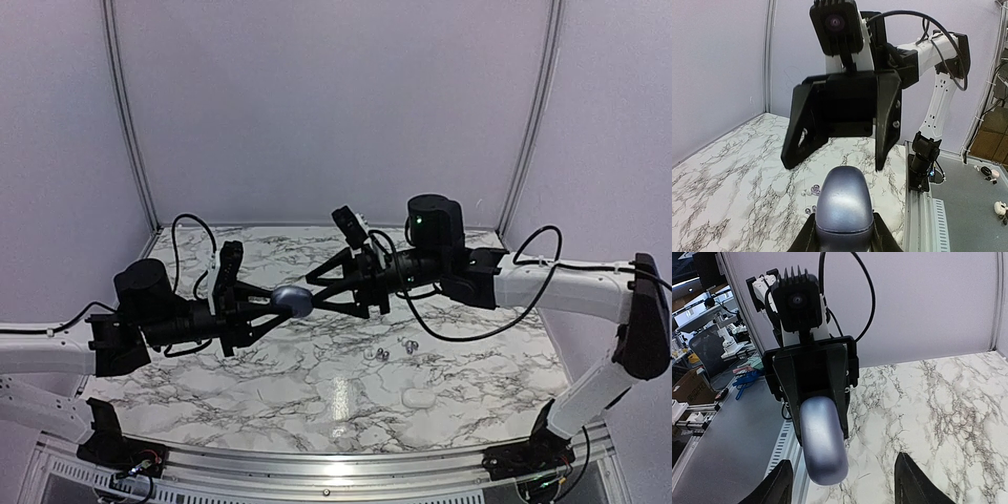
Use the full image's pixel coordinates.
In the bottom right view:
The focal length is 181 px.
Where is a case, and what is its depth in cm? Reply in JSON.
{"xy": [823, 440], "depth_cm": 10.3}
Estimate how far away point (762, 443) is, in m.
0.48
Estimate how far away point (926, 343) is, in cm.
65.7
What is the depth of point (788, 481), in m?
0.08
